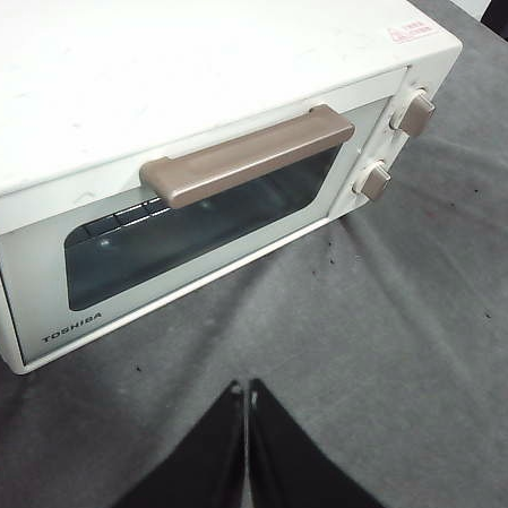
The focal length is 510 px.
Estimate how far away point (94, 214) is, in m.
0.27
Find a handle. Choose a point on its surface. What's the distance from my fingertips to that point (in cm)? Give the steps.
Where the fingertips would meet: at (251, 395), depth ≈ 12.3 cm
Handle: at (184, 180), depth ≈ 26.2 cm
Ahead = object depth - fingertip depth = 26.2 - 12.3 = 13.9 cm
Right of the fingertips ≈ -3.3 cm
Down from the fingertips ≈ -7.7 cm
Straight-line distance = √(ahead² + right² + down²) = √(13.9² + (-3.3)² + (-7.7)²) = 16.2 cm
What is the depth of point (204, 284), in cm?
45.8
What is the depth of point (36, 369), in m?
0.38
